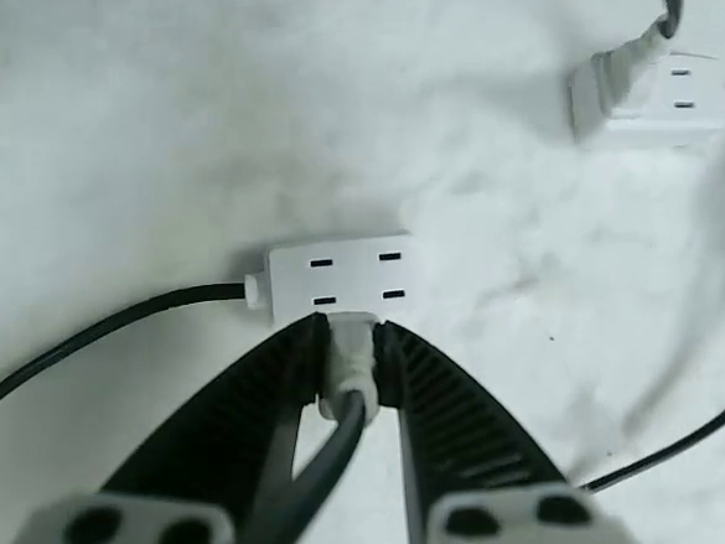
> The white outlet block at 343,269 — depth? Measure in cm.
18.9 centimeters.
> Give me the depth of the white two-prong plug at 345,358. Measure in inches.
5.1 inches.
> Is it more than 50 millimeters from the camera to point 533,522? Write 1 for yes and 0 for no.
1
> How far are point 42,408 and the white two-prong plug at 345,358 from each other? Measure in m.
0.118 meters.
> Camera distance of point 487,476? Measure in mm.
88 millimeters.
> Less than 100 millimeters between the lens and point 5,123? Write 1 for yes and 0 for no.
0
